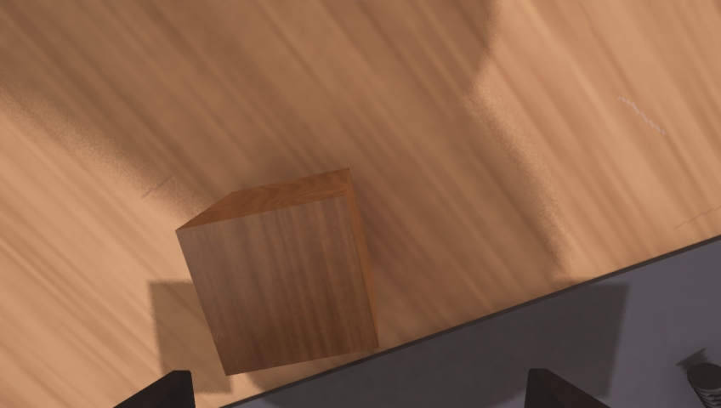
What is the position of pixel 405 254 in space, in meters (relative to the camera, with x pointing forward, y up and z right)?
(0.112, -0.015, 0.013)

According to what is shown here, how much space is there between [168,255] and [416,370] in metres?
0.083

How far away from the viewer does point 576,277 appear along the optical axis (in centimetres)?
11.4

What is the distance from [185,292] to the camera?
11.5cm

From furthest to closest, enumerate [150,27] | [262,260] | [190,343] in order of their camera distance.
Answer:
[190,343] → [150,27] → [262,260]

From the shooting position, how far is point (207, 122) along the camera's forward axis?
10.2cm

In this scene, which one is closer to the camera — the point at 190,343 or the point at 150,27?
the point at 150,27

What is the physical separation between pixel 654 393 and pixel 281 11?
0.159 m

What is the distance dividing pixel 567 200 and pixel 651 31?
4.7 cm

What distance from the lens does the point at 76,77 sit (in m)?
0.099

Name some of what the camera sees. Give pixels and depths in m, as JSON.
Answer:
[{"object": "block", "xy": [284, 273], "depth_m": 0.077}]

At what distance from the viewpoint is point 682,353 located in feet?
0.387

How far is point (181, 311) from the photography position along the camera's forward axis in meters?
0.116

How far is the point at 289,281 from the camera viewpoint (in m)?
0.077

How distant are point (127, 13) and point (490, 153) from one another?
10.0 cm

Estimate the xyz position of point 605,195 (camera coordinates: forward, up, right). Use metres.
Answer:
(0.108, 0.003, 0.069)

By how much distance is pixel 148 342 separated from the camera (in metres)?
0.119
